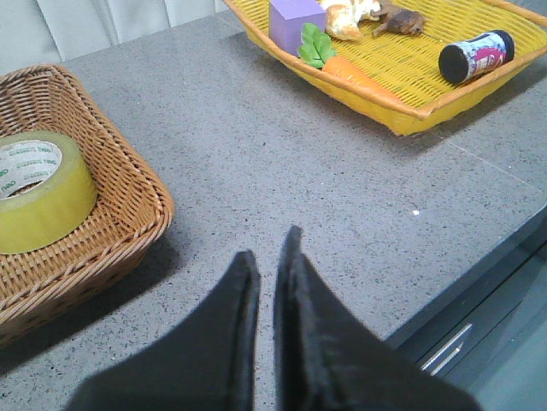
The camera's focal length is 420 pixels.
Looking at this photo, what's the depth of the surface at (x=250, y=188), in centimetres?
Roughly 42.3 cm from the viewpoint.

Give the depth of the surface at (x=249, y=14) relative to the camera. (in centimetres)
It's about 62.1 cm away.

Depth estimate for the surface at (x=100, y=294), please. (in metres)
Looks like 0.343 m.

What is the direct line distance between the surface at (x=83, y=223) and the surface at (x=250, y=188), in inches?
Best guess: 6.2 in.

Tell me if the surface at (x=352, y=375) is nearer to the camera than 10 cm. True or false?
true

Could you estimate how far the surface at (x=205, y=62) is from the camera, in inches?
25.0 in, roughly.

